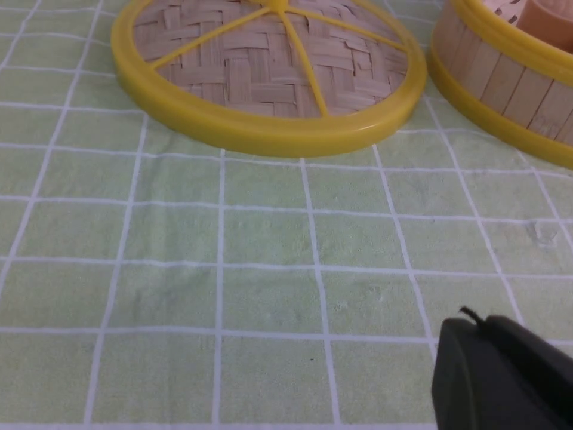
point (458, 116) distance from viewpoint (centimeters)	37.9
distance from camera to point (434, 80) (centimeters)	40.5
point (370, 267) to point (458, 116) dist (centimeters)	16.3
sensor-to-point (21, 47) distance (centimeters)	36.5
foreground pick, point (465, 39) vs point (370, 267)	point (370, 267)
